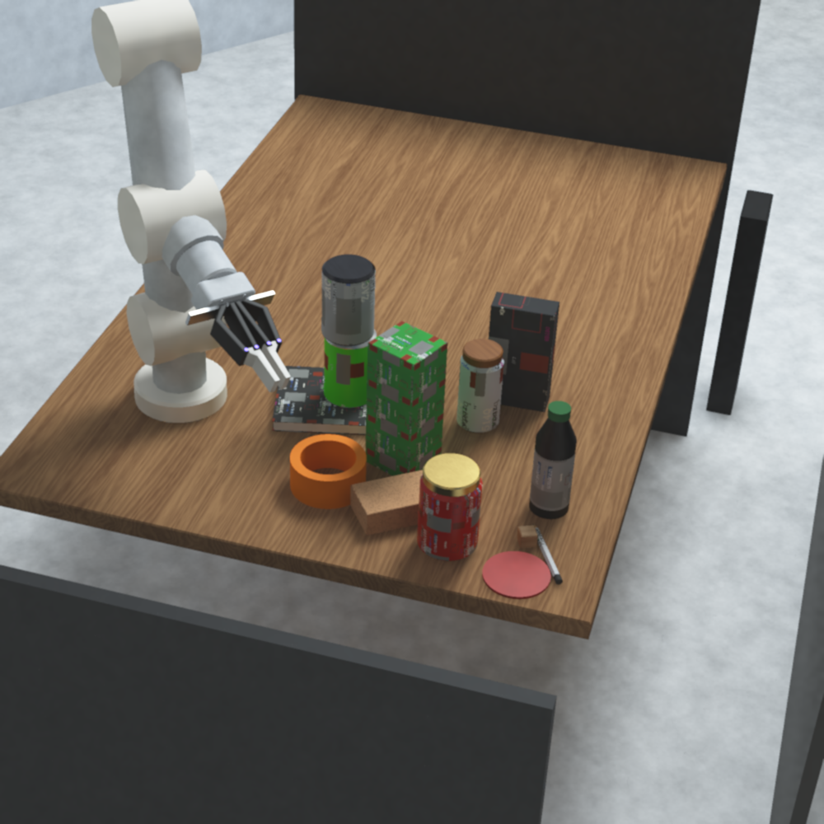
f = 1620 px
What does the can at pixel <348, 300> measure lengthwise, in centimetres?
Around 13 cm.

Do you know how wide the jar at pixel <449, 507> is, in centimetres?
Around 8 cm.

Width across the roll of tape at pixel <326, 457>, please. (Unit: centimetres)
Around 10 cm.

